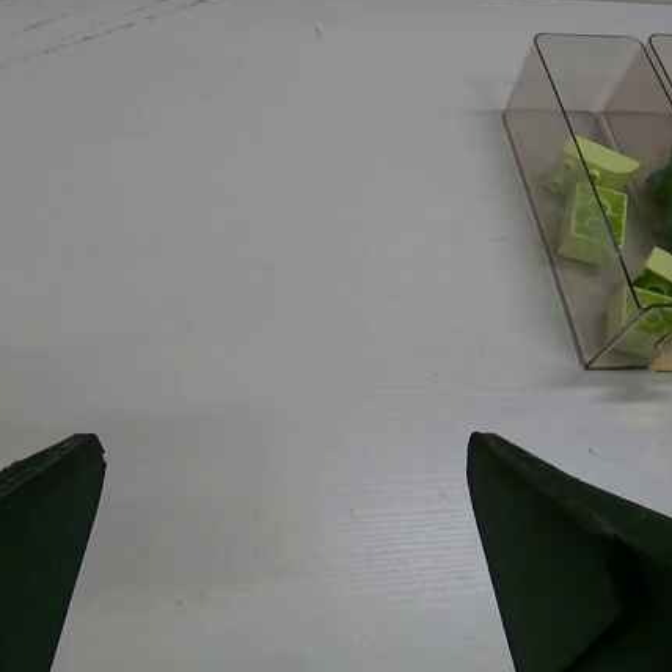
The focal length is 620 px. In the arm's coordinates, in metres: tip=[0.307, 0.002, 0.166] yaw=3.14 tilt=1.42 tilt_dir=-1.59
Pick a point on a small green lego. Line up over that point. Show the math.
Small green lego: at (588, 244)
Spot straight below the gripper: (265, 584)
Gap right in the image ~ 0.180 m
Gap up in the image ~ 0.181 m
Image right, in the arm's axes = (cos(yaw), sin(yaw)) = (cos(3.14), sin(3.14)) = (-1.000, 0.002)
Image up, in the arm's axes = (-sin(yaw), cos(yaw)) = (-0.002, -1.000)
Move = gap right * image right + gap up * image up = 0.180 * (-1.000, 0.002) + 0.181 * (-0.002, -1.000) = (-0.180, -0.181) m
Goal = tip + move = (0.307, 0.002) + (-0.180, -0.181) = (0.127, -0.179) m
Distance to move = sqrt((-0.180)**2 + (-0.181)**2) = 0.255 m
Lined up already (within 0.02 m)? 0.255 >= 0.02, so no
